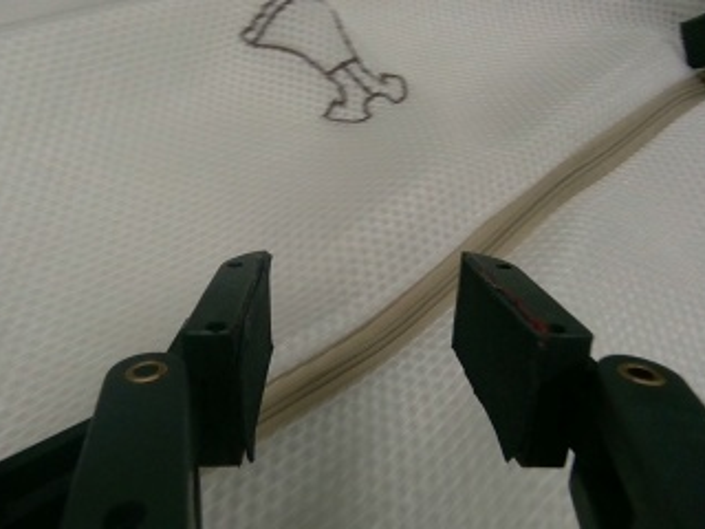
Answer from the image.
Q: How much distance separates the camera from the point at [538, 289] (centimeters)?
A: 8.8
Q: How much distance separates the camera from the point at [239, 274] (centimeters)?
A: 9.1
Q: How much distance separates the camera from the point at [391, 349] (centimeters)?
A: 16.6
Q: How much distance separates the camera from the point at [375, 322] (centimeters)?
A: 16.5
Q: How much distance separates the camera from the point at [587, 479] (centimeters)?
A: 7.2
